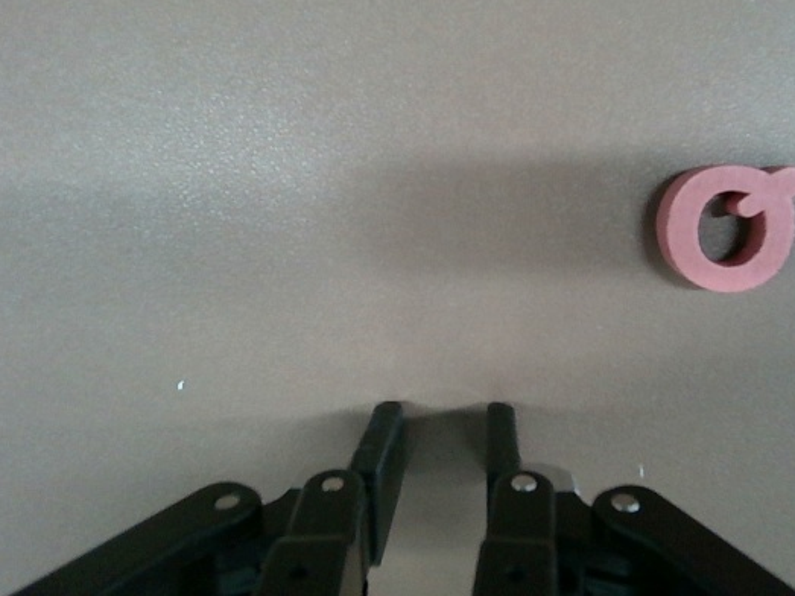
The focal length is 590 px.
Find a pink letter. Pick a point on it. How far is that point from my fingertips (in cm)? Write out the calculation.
Where the fingertips would meet: pixel (442, 460), depth ≈ 16.4 cm
Pink letter: pixel (763, 196), depth ≈ 14.5 cm
Forward = object depth - fingertip depth = 14.5 - 16.4 = -1.9 cm
Right of the fingertips ≈ 8.1 cm
Down from the fingertips ≈ -7.2 cm
Total distance = √(forward² + right² + down²) = √((-1.9)² + 8.1² + (-7.2)²) = 11.0 cm
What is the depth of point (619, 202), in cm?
15.4
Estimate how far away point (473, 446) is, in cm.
15.9
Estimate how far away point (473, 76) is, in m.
0.150
